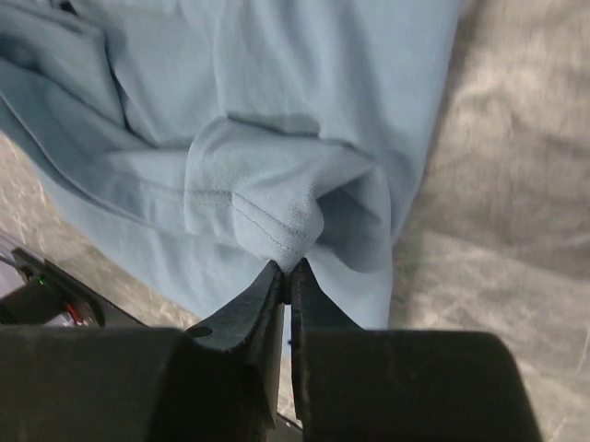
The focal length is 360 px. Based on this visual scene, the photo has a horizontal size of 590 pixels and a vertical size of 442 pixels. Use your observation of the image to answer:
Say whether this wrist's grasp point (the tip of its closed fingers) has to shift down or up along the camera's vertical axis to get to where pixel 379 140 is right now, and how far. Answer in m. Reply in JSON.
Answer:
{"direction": "up", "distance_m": 0.049}

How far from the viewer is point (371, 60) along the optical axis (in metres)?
0.129

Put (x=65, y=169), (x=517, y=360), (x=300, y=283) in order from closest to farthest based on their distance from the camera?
1. (x=300, y=283)
2. (x=517, y=360)
3. (x=65, y=169)

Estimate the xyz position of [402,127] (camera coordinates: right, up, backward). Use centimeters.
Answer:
(3.8, 3.5, -13.7)

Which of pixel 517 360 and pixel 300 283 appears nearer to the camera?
pixel 300 283

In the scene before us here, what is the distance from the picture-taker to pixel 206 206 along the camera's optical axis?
7.26 inches

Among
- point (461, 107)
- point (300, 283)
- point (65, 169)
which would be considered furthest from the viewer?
point (65, 169)

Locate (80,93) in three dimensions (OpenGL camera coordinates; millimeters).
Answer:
(-140, 80, -227)

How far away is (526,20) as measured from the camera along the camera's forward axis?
10.8 centimetres

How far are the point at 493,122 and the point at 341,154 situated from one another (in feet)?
0.180

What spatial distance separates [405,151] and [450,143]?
0.017 metres

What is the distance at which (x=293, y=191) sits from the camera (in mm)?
139

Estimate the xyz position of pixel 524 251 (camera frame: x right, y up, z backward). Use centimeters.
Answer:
(8.8, -1.3, -14.3)

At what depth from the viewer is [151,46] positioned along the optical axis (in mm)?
188

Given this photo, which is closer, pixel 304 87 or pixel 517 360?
pixel 304 87

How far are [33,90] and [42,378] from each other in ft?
0.855

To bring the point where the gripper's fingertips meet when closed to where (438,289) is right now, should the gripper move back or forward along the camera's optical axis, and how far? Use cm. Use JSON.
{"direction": "forward", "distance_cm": 2.4}

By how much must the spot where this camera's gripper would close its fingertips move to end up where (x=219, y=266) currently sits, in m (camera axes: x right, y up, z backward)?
(-0.046, -0.011, -0.078)

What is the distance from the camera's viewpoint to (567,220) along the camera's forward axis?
129 millimetres

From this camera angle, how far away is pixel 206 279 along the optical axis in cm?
23.7

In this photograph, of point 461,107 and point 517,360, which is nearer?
point 461,107

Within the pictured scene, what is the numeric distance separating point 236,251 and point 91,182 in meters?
0.104

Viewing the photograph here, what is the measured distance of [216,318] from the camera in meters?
0.083

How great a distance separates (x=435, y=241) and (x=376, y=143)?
53 millimetres

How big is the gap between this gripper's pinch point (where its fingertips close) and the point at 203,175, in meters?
0.063

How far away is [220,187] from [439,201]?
0.325 feet

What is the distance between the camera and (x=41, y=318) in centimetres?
47.5
